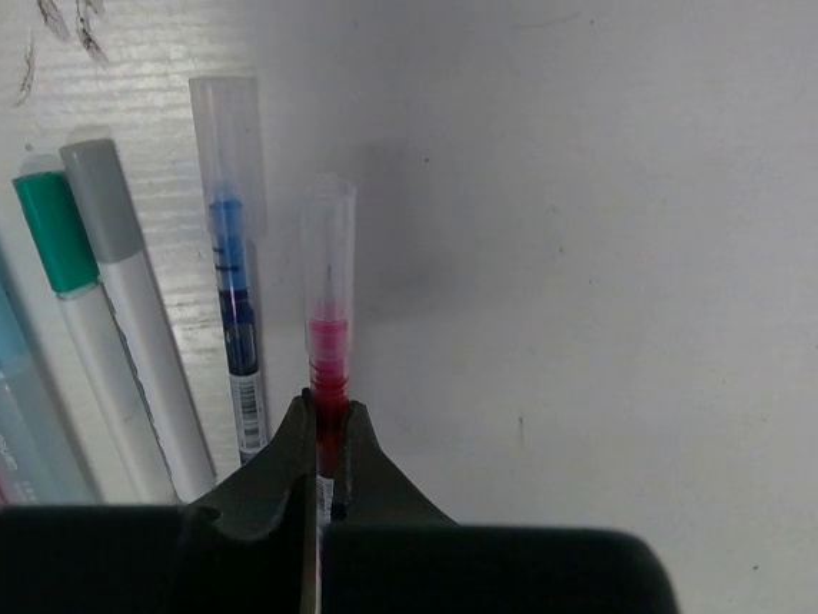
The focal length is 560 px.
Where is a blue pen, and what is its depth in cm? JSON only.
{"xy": [239, 308], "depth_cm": 16.6}
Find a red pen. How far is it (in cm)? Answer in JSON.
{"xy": [328, 355], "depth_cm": 13.0}
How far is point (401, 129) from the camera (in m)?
0.156
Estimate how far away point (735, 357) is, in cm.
21.0
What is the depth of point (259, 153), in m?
0.154
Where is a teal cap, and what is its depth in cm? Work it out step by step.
Pixel: (53, 229)
Endpoints: (36, 173), (78, 287)
Apparent size = √((78 − 36)² + (287 − 173)²) = 121 px
True size ≈ 3.1 cm
Distance from the camera = focal length × true size ÷ apparent size = 560 × 3.1 ÷ 121 = 14.3 cm
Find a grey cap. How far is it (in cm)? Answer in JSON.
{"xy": [96, 201], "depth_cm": 14.8}
